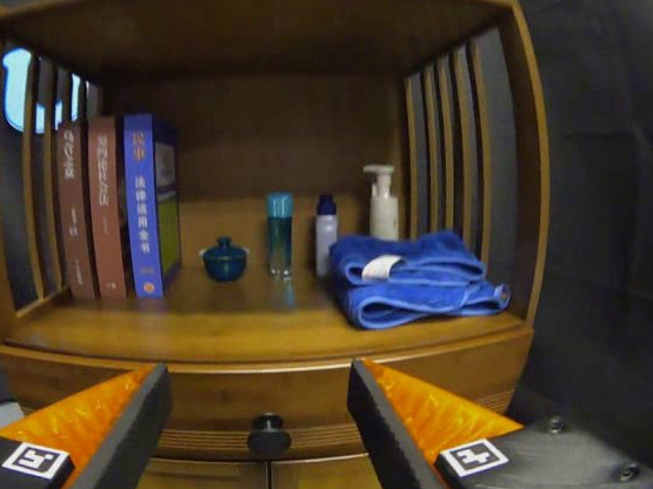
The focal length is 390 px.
which is deeper point (382, 285) or point (142, 288)
point (142, 288)
which is deeper point (91, 48) or point (11, 343)
point (91, 48)
which is deeper point (320, 382) or point (331, 160)
point (331, 160)
What's the range from the camera to point (266, 450)?
approx. 29.2cm
Distance of point (91, 48) relative to point (266, 450)?
approx. 54.2cm
